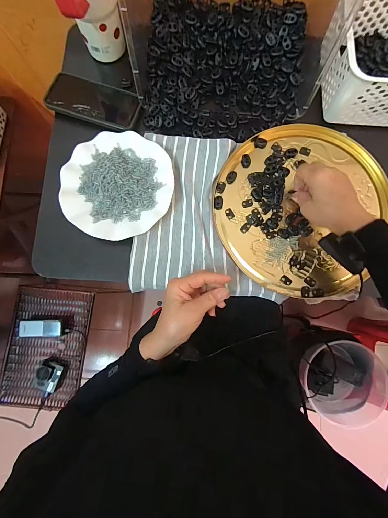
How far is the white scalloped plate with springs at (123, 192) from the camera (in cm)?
42.2
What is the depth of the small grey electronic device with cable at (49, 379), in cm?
76.6
